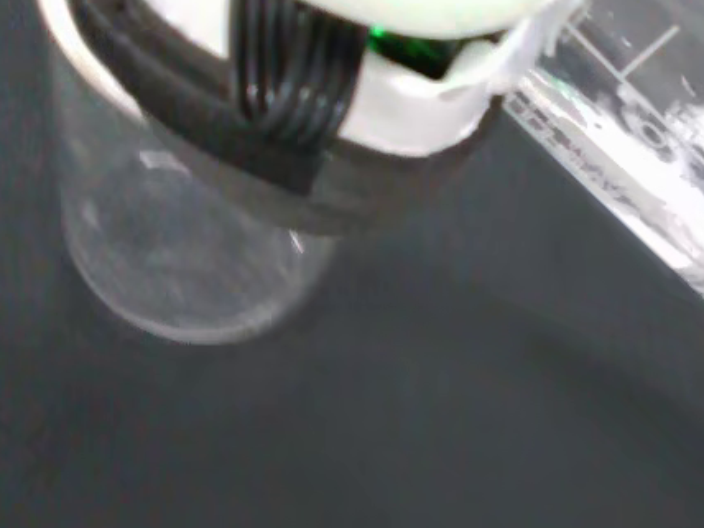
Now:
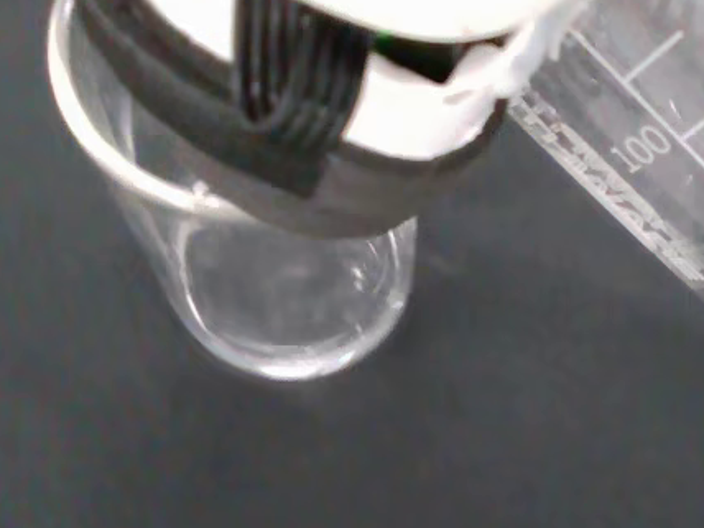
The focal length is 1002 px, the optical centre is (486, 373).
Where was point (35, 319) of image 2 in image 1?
out of view
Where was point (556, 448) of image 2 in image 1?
[436, 450]
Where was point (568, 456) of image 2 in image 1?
[446, 459]
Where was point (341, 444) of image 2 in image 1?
[222, 414]
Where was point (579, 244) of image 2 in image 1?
[481, 261]
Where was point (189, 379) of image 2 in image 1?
[70, 323]
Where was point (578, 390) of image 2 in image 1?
[463, 398]
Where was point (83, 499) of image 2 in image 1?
out of view
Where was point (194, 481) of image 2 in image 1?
[60, 428]
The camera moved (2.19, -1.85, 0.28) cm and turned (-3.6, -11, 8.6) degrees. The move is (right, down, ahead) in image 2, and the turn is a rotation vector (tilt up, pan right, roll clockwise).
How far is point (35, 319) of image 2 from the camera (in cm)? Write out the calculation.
In image 1: out of view, so can't triangulate
Estimated depth ≈ 26.3 cm
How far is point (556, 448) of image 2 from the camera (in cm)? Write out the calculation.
In image 1: (436, 450)
Lens distortion: small
Corrected for the turn = (436, 450) rotated by (3.6, 11, -8.6) degrees = (636, 380)
Parallax in x = 636 − 556 = 80 px
Pixels from centre = 636 − 486 = 150 px
Depth = (focal length × move right − pixels from centre × move ahead) / parallax = (1002 × 2.19 − 150 × 0.28) / 80 = (2194.38 − 42) / 80 = 2152.38 / 80 = 26.9 cm
